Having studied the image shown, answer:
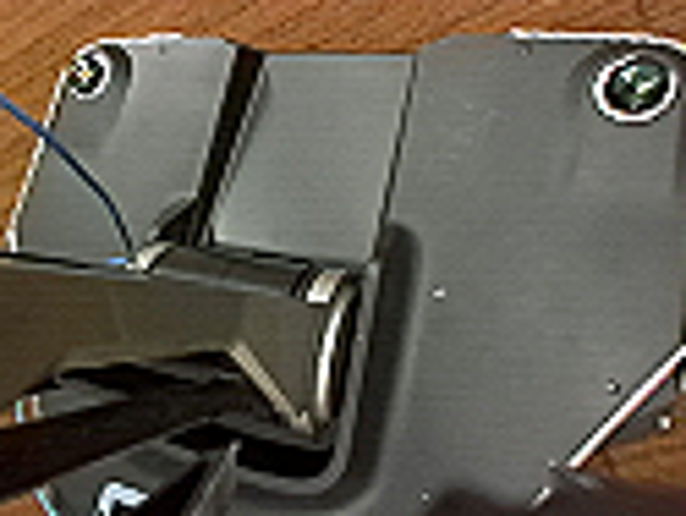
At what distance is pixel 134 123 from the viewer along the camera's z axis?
1.716ft

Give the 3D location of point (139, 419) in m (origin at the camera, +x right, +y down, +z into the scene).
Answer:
(-0.087, 0.070, 0.209)

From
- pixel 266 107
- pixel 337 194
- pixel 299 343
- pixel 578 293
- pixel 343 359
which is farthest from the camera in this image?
pixel 266 107

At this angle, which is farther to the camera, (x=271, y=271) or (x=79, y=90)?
(x=79, y=90)

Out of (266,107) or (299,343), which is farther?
(266,107)

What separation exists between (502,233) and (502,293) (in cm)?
5.0

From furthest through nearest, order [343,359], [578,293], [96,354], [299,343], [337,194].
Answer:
[337,194]
[578,293]
[343,359]
[299,343]
[96,354]

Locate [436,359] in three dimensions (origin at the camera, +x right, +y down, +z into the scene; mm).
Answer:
(73, 80, 396)

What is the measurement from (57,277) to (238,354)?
0.388 feet

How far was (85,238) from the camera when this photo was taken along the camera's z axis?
508mm

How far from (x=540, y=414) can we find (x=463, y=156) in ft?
0.708

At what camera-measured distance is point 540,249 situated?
0.405 metres

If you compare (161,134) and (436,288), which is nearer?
(436,288)

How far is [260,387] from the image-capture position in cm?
28.6

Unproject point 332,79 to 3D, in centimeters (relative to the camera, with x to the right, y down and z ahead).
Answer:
(-1.2, -18.9, 52.4)

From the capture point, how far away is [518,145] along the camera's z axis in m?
0.426

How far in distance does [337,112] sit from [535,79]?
0.186 meters

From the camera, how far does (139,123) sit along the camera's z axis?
1.711ft

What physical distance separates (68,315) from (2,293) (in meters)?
0.021

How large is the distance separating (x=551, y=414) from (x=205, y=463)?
32.3cm

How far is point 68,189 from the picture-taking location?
0.528m

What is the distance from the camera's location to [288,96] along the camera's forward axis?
20.85 inches

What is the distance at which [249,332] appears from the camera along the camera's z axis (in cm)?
25.7
